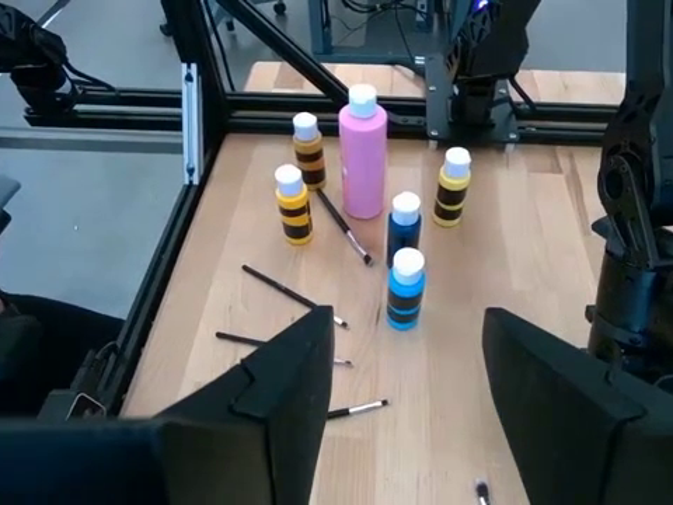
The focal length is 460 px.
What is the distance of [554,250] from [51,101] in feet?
2.33

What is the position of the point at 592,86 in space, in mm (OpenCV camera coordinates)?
(412, -268, 697)

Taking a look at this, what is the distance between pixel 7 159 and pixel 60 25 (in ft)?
3.69

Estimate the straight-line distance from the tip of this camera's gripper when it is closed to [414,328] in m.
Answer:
0.37

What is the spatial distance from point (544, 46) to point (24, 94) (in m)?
2.45

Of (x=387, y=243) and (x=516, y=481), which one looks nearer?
(x=516, y=481)

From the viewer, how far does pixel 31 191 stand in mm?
1847

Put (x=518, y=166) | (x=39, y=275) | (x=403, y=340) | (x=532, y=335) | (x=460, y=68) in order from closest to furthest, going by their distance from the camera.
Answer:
(x=532, y=335), (x=403, y=340), (x=460, y=68), (x=518, y=166), (x=39, y=275)

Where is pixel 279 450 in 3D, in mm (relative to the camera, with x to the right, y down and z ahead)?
(-8, 28, 64)

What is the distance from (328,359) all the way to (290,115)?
0.62 metres

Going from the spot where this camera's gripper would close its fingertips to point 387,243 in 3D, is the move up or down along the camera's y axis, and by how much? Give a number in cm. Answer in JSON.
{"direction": "up", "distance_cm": 2.7}

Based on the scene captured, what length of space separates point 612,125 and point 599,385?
284 mm

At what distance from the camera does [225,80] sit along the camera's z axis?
684 millimetres

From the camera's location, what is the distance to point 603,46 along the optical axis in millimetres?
2311

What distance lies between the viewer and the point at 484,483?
0.37m

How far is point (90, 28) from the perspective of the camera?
2.61 meters

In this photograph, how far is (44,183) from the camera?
187.1 centimetres

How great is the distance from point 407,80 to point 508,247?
353 millimetres

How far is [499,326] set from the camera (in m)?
0.09

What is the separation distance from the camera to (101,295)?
1.53m

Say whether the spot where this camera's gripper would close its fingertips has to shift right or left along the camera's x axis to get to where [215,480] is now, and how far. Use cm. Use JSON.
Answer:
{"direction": "left", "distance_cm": 3.0}

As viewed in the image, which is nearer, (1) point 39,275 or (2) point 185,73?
(2) point 185,73

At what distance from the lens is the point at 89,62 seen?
239.6cm

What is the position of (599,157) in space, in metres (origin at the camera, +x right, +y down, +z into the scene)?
(0.365, -0.131, 0.601)

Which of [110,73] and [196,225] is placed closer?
[196,225]

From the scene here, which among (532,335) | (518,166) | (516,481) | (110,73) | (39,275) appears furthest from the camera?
(110,73)

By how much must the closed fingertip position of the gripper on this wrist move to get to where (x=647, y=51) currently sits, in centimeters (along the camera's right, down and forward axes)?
(16.6, -13.7, 14.6)
